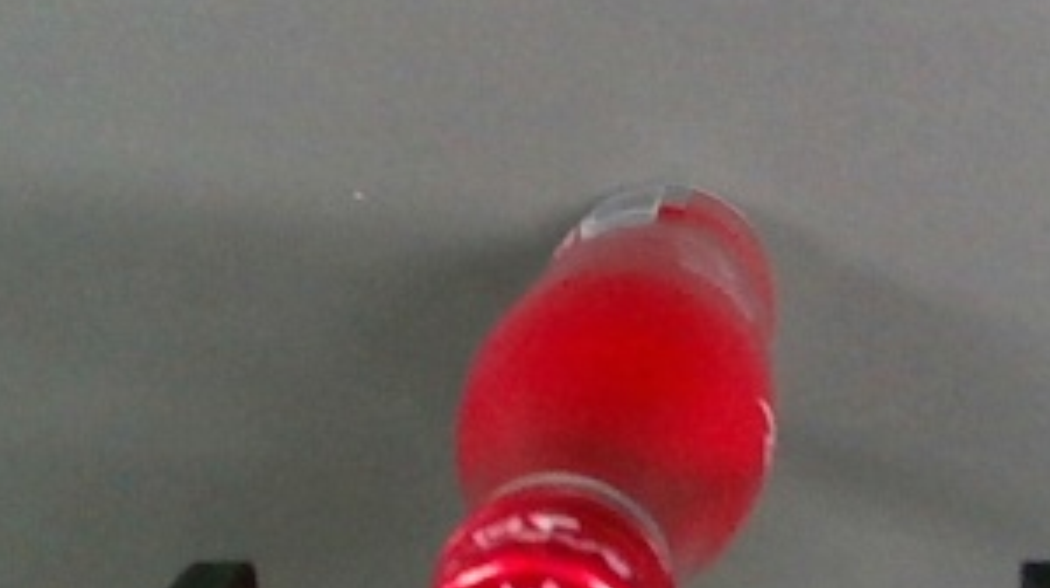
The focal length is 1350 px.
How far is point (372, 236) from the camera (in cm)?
32.3
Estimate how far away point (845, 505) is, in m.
0.33
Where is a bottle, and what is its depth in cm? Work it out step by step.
Position in the image: (617, 386)
Opposite edges: (460, 451), (749, 506)
Span in pixels = sqrt((749 - 460)^2 + (506 - 451)^2) = 294 px
Real span ≈ 4.2 cm
Distance = focal length * real span / span in pixels = 1350 * 4.2 / 294 = 19.3 cm
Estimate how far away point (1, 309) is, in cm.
32.6
